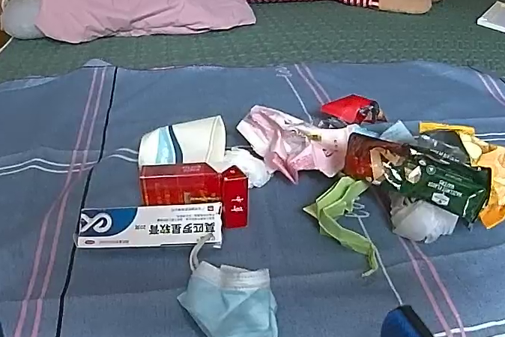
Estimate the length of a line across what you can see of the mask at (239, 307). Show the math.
Actual size ≈ 7.6 cm
Endpoints: (185, 288), (275, 321)
Size in pixels = sqrt((275 - 185)^2 + (321 - 288)^2) = 96 px
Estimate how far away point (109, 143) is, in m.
0.602
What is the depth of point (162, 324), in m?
0.360
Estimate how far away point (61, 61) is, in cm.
91.2
